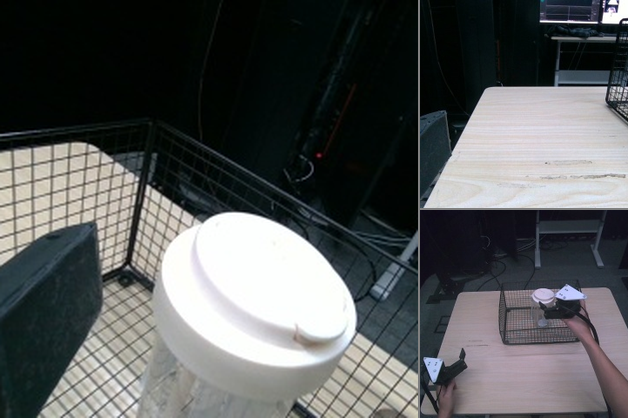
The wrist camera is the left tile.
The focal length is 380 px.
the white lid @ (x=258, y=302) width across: 3.1 in
